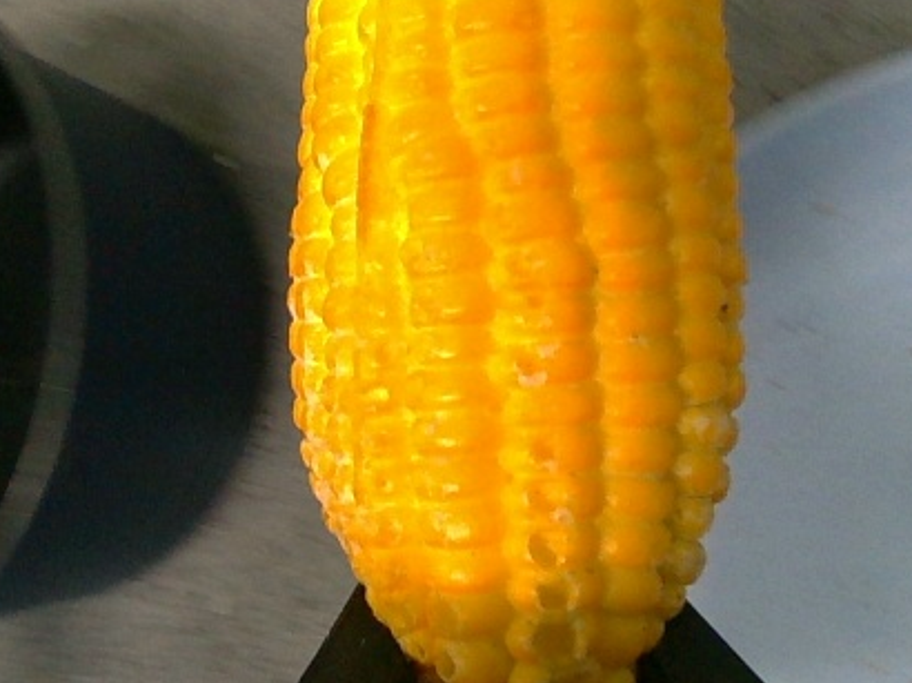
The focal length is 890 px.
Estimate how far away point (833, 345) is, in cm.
18.6
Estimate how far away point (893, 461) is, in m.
0.181
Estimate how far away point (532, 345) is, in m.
0.072
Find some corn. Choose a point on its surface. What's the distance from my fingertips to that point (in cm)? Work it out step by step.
Where the fingertips would meet: at (477, 554), depth ≈ 10.0 cm
Corn: at (519, 256), depth ≈ 7.3 cm
Forward = object depth − fingertip depth = 7.3 − 10.0 = -2.7 cm
Right of the fingertips ≈ 0.1 cm
Down from the fingertips ≈ -3.1 cm
Straight-line distance = √(forward² + right² + down²) = √((-2.7)² + 0.1² + (-3.1)²) = 4.1 cm
